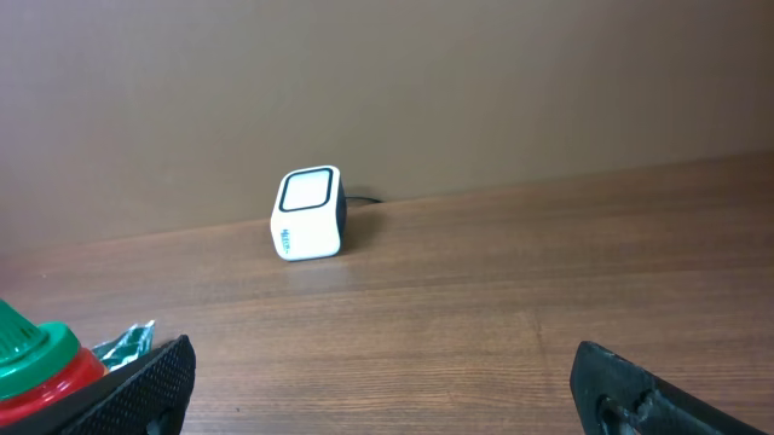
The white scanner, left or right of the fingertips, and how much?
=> left 9.9 cm
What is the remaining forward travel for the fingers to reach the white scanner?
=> 38.4 cm
